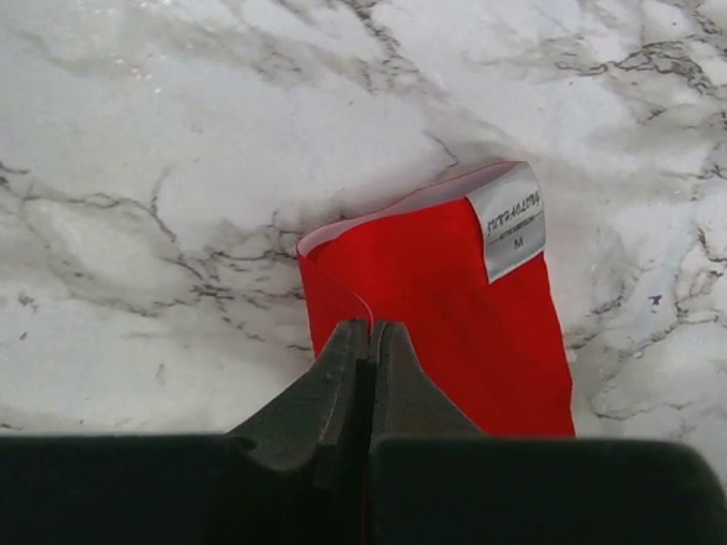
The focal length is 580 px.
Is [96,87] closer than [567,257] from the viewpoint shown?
Yes

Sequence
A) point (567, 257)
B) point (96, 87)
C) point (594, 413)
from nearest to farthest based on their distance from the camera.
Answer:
point (96, 87) → point (567, 257) → point (594, 413)

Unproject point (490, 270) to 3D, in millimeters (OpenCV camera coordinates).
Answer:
(48, -1, 213)

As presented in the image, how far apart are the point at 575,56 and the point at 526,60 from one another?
19 millimetres

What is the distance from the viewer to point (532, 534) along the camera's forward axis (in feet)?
0.098

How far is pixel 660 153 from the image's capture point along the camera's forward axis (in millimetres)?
225

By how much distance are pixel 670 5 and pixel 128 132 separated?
7.87 inches

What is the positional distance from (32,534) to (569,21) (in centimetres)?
21.9

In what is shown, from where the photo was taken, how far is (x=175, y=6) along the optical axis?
0.183 m

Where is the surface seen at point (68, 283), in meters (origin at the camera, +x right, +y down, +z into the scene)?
(-0.105, 0.004, 0.211)

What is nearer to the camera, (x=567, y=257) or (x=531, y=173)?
(x=531, y=173)

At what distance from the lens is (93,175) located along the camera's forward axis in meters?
0.198

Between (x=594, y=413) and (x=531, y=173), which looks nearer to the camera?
(x=531, y=173)

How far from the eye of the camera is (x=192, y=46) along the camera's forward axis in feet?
0.615

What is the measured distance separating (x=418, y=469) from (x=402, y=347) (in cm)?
8.6

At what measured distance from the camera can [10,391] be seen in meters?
0.223

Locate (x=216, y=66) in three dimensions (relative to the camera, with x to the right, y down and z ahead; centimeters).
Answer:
(-4.8, -6.8, 19.1)

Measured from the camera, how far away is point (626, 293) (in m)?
0.249

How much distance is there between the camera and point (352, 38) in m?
0.193

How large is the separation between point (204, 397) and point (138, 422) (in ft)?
0.091

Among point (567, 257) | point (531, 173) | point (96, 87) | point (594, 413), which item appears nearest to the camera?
point (96, 87)

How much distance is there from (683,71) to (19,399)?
0.285 metres

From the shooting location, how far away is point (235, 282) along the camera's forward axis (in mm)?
220
